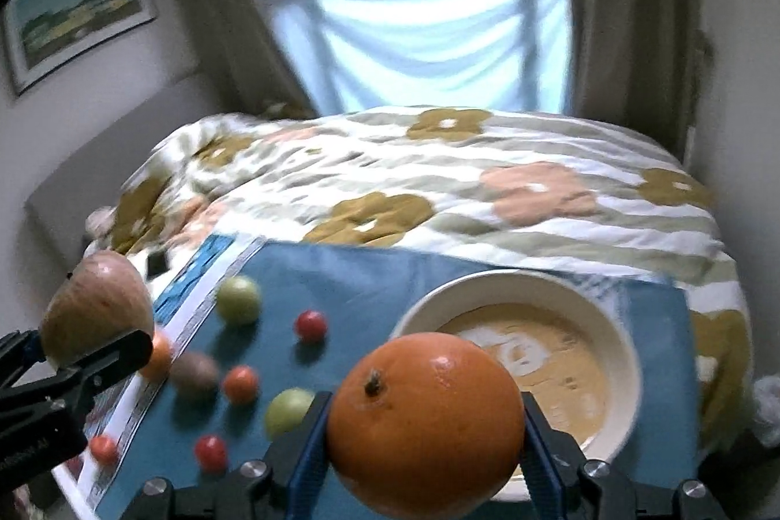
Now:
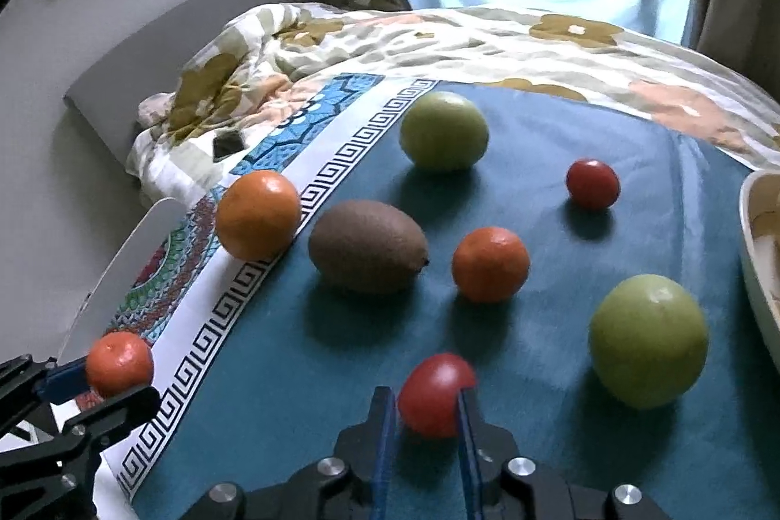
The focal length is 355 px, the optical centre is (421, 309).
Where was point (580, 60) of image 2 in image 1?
[440, 159]
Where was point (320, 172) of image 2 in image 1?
[187, 325]
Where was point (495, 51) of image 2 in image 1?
[369, 162]
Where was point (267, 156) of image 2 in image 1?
[162, 309]
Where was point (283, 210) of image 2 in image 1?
[160, 357]
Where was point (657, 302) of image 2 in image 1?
[280, 406]
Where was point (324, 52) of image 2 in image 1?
[233, 172]
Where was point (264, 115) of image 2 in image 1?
[185, 237]
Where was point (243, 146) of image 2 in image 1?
[169, 268]
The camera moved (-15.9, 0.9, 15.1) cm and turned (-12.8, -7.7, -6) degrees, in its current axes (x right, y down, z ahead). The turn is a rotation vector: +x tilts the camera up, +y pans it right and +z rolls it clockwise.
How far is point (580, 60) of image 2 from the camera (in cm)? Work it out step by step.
In image 1: (440, 159)
Lens distortion: too large to triangulate
Depth by eye ≈ 62.7 cm
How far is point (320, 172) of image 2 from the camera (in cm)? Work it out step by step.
In image 1: (187, 325)
Lens distortion: too large to triangulate
Depth by eye ≈ 24.7 cm
